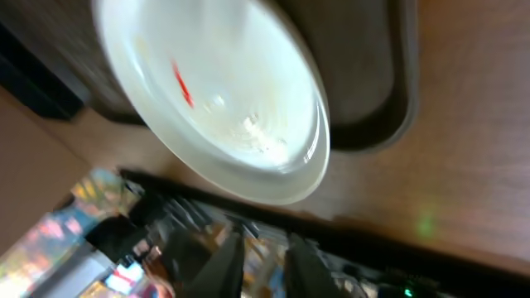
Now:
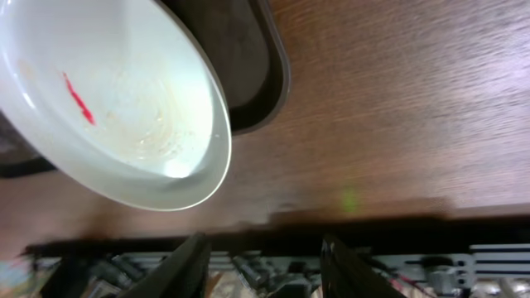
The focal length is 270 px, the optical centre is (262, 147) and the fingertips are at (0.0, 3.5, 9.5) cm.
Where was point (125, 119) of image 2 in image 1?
[222, 111]
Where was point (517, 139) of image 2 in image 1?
out of view
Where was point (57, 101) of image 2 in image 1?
[163, 79]
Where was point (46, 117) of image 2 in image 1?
[151, 88]
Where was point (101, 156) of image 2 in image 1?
[194, 133]
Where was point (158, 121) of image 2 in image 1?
[253, 122]
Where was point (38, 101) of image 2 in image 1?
[146, 73]
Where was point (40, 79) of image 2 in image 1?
[151, 57]
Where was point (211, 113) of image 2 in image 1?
[307, 129]
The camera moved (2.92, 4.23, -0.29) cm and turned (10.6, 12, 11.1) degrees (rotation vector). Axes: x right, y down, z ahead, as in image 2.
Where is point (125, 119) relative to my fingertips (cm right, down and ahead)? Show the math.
Same point in image 1: (222, 111)
Lens distortion: small
Corrected for the turn = (222, 111) rotated by (-10.6, -12, -11.1) degrees = (160, 175)
Parallax in y = 175 - 119 = 56 px
Pixels from centre = 175 - 147 = 28 px
Depth = (focal length * move down - pixels from centre * move ahead) / parallax = (270 * 4.23 - 28 * (-0.29)) / 56 = (1142.1 - (-8.12)) / 56 = 1150.22 / 56 = 20.5 cm
Right of the camera = (x - centre x) * depth / focal length = (125 - 262) * 20.5 / 270 = -10.4 cm
Down from the camera = (y - centre y) * depth / focal length = (119 - 147) * 20.5 / 270 = -2.1 cm
From the fingertips = (right, down, depth) - fingertips = (-10.4, -2.1, 20.5) - (0.0, 3.5, 9.5) = (-10.4, -5.6, 11.0) cm
Is that point where the fingertips would close? no
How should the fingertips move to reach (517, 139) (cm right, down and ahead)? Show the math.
Same point in image 1: out of view, so can't triangulate
Depth: about 16.2 cm
Right of the camera: about 15.5 cm
Down from the camera: about -0.5 cm
From the fingertips = (right, down, depth) - fingertips = (15.5, -0.5, 16.2) - (0.0, 3.5, 9.5) = (15.5, -4.0, 6.7) cm
Is that point where the fingertips would close? no
